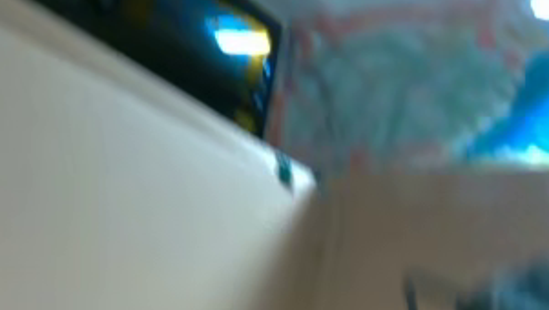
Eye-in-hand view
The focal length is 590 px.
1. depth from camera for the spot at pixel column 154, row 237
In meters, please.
0.71 meters, roughly.
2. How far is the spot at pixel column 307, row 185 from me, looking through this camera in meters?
Roughly 1.00 meters from the viewpoint.
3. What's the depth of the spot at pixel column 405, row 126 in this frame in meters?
I'd estimate 1.95 meters.
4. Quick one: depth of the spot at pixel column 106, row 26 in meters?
Depth: 2.07 meters.
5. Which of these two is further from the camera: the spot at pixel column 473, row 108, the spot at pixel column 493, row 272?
The spot at pixel column 473, row 108 is deeper.
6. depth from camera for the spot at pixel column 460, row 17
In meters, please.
I'd say 1.97 meters.
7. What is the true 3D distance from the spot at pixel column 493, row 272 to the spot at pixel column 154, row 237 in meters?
That's roughly 0.48 meters.
